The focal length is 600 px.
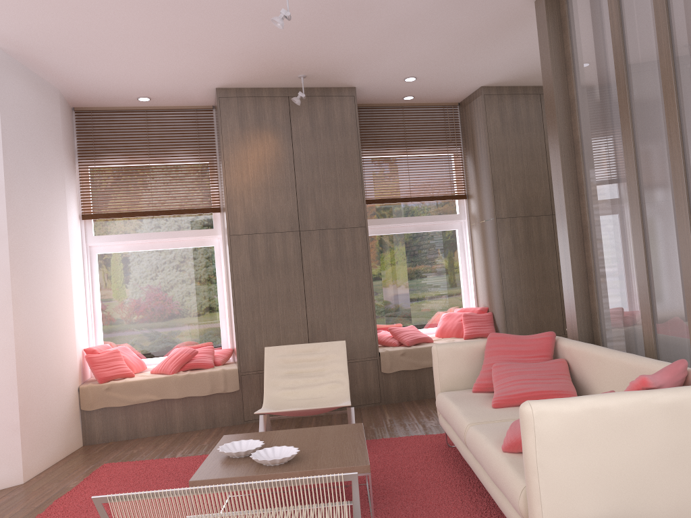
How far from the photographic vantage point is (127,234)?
6.14 meters

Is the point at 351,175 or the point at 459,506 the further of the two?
the point at 351,175

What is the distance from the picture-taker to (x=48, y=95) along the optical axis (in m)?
5.26

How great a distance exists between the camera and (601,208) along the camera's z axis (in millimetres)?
3952

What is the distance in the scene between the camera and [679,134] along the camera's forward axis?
2833 mm

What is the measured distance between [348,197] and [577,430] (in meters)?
4.16

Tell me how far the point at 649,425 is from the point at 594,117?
95.2 inches

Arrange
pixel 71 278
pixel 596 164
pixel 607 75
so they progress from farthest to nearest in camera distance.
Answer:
pixel 71 278
pixel 596 164
pixel 607 75

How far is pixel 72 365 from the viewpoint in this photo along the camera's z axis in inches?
208

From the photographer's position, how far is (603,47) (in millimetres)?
3732

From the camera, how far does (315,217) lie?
19.5 ft

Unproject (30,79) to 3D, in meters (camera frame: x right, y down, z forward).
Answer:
(-2.61, -1.48, 4.96)

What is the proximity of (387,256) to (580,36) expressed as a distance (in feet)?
11.0

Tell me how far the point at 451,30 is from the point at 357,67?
100cm

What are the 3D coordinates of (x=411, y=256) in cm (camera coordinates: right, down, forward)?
(76, -3, 693)

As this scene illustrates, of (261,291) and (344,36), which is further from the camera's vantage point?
(261,291)

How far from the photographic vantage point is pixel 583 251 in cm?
425

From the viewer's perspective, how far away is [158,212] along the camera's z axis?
6.15m

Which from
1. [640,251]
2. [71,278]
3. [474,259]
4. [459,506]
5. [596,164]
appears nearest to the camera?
[459,506]

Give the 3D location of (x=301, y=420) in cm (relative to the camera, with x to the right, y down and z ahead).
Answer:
(-41, 151, 561)

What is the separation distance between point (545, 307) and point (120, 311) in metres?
4.50

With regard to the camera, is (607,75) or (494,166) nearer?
(607,75)

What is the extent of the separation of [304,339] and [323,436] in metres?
2.49
